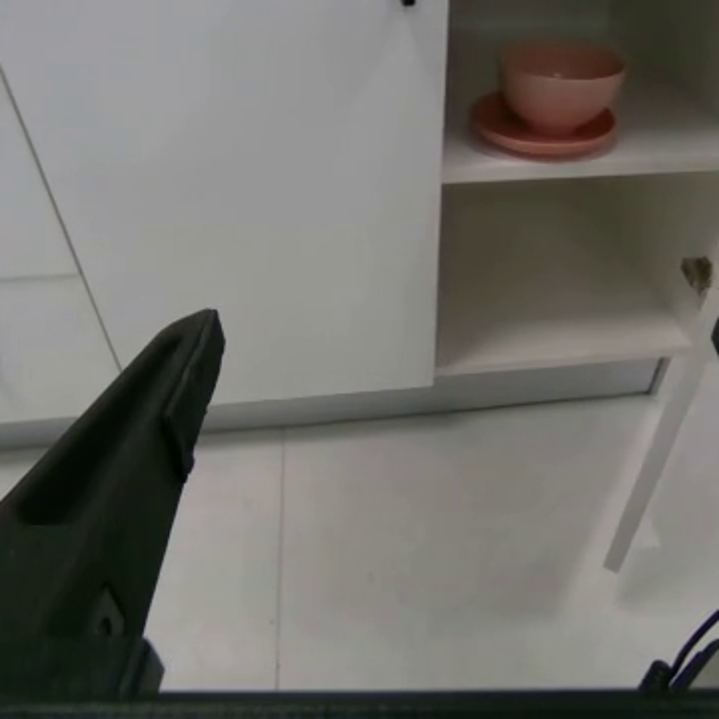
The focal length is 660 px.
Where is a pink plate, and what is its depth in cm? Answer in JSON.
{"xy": [540, 144], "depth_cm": 70.5}
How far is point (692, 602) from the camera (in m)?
0.75
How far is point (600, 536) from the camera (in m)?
0.81
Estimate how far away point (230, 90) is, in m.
0.58
